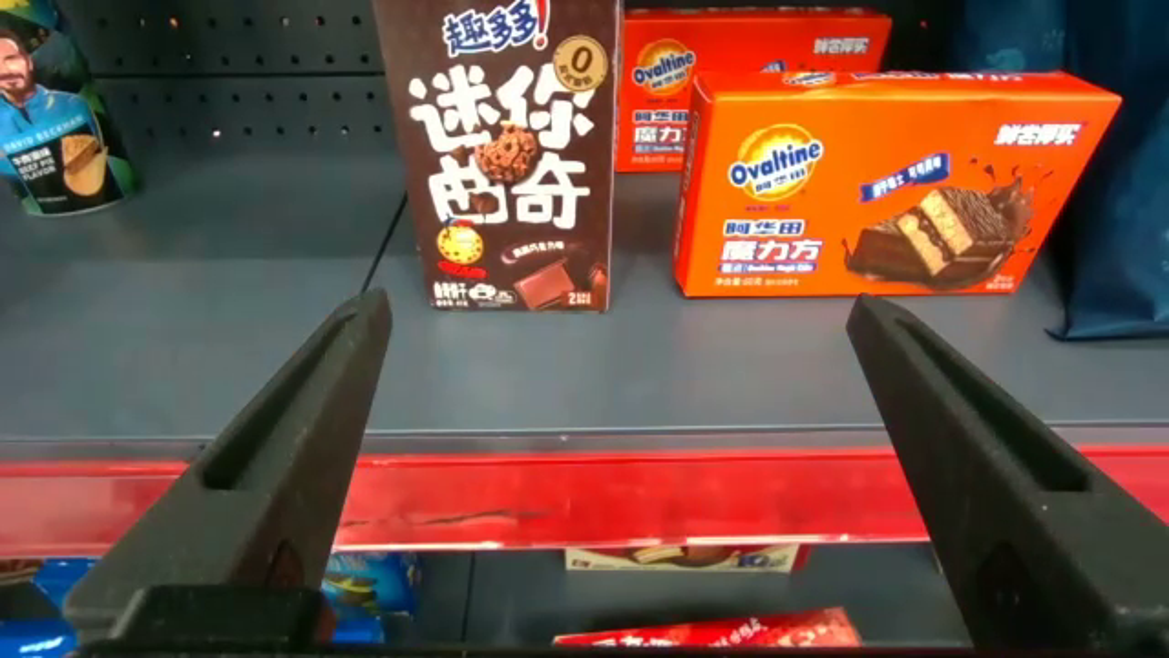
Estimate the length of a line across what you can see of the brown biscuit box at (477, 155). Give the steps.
Actual size ≈ 8.7 cm
Endpoints: (402, 155), (612, 155)
Size in pixels = 612 − 402 = 210 px
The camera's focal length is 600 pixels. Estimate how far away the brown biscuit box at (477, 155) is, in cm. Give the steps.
Depth = focal length × actual size ÷ size in pixels = 600 × 8.7 ÷ 210 = 24.9 cm
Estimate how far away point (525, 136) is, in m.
0.236
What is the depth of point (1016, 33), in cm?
33.1
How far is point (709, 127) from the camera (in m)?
0.244
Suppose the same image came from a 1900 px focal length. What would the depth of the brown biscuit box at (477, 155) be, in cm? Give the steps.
Depth = focal length × actual size ÷ size in pixels = 1900 × 8.7 ÷ 210 = 78.7 cm
